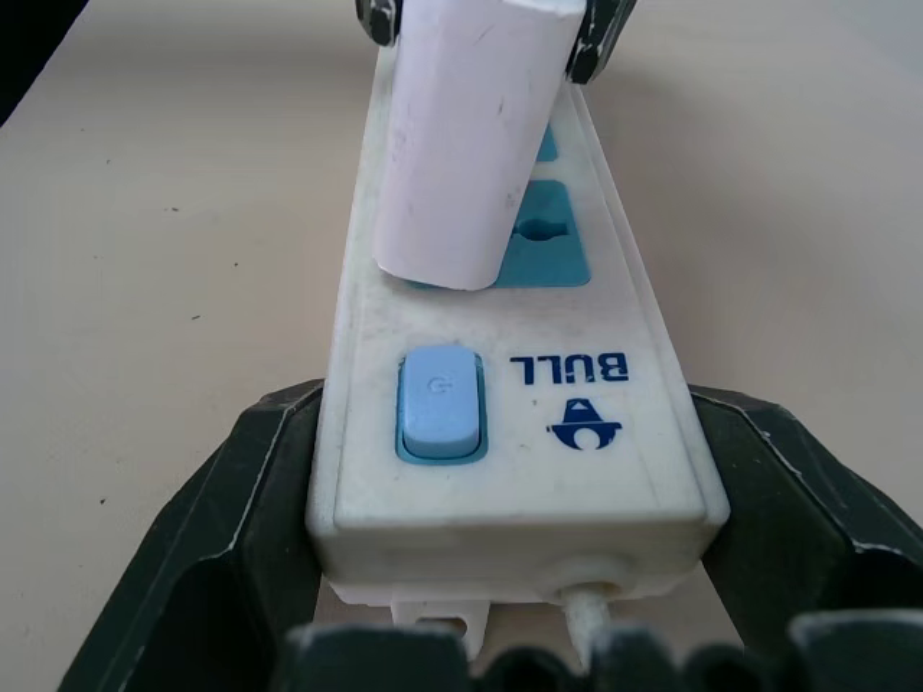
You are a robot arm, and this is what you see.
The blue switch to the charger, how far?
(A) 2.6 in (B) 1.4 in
B

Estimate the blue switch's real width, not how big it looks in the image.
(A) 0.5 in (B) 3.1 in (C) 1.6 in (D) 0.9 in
A

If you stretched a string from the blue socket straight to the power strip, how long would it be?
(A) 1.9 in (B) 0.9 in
B

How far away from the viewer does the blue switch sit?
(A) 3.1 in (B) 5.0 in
A

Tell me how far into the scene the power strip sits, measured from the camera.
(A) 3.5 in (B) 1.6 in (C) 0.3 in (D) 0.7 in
A

